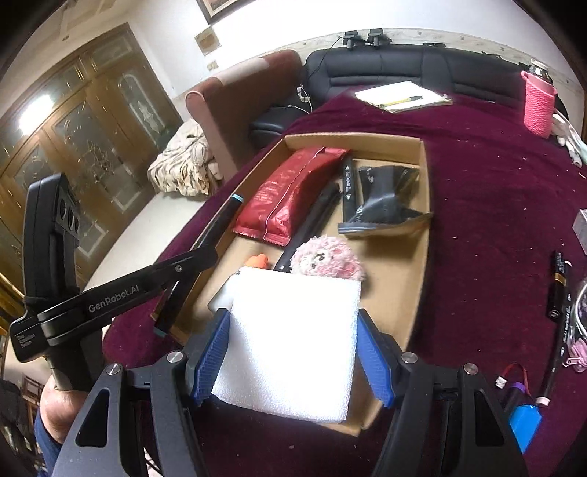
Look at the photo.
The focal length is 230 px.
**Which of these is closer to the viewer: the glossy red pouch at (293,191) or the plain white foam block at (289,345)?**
the plain white foam block

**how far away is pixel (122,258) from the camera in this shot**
around 192.0 cm

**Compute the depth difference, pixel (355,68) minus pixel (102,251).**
around -110.1 cm

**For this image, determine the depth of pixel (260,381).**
around 9.8 cm

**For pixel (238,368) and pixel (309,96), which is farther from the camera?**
pixel (309,96)

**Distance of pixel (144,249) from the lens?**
around 184.3 cm

